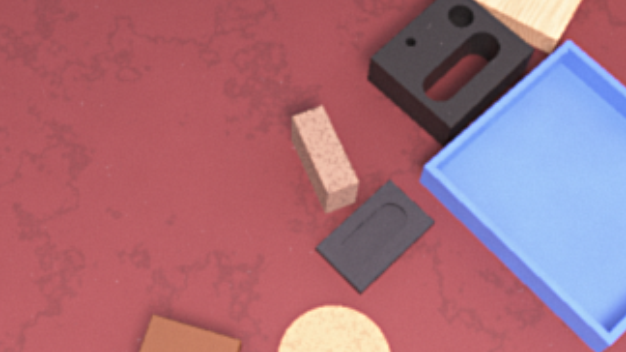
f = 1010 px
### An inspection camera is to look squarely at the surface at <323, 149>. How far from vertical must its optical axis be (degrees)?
1°

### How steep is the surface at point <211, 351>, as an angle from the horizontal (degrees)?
0°

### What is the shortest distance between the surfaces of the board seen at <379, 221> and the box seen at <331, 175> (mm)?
7 millimeters

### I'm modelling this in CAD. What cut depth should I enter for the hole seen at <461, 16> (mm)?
19 millimeters

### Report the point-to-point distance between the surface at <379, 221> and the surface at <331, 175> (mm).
64 millimeters

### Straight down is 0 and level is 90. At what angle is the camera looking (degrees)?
22°

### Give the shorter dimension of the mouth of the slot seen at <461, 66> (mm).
29 millimeters

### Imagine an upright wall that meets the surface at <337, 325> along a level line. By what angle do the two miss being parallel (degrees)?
90°

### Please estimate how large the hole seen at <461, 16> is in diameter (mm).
23 millimeters

